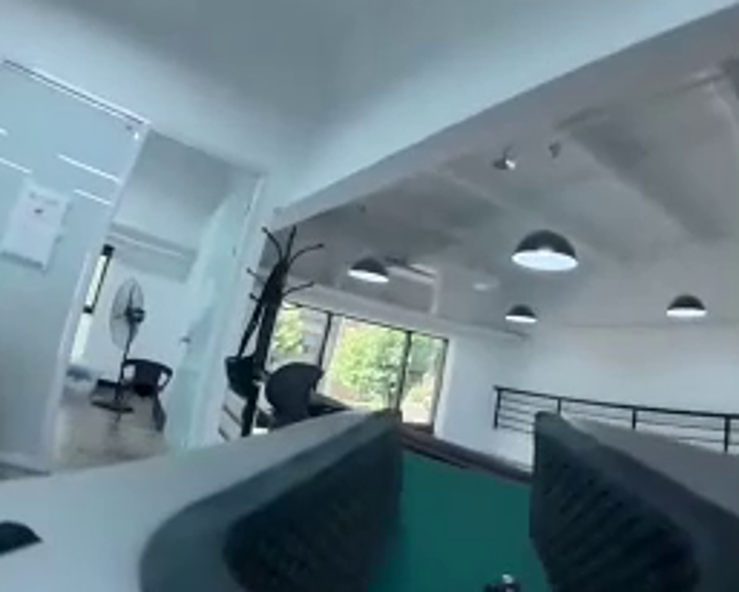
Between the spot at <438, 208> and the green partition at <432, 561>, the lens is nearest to the green partition at <432, 561>.
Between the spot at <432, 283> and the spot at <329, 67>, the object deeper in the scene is the spot at <432, 283>.
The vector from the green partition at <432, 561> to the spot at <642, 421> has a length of 5.41 m.
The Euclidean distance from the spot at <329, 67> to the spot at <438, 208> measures 2.56 m.
